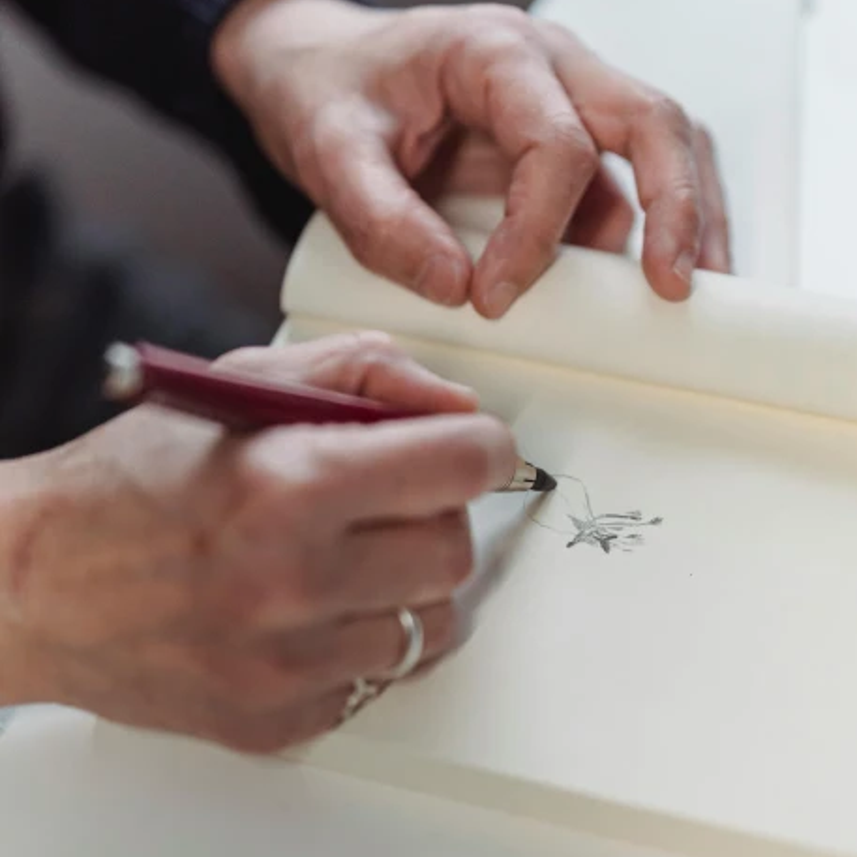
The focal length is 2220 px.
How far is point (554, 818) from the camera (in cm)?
62.5
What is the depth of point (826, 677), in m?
0.625
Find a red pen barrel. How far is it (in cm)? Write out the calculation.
Location: (235, 392)
Edges: (111, 370), (422, 415)
Apparent size = √((422 − 111)² + (415 − 370)²) = 314 px
Physical size ≈ 8.2 cm
Depth = focal length × physical size ÷ apparent size = 2220 × 8.2 ÷ 314 = 58.0 cm
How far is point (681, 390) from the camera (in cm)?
70.5
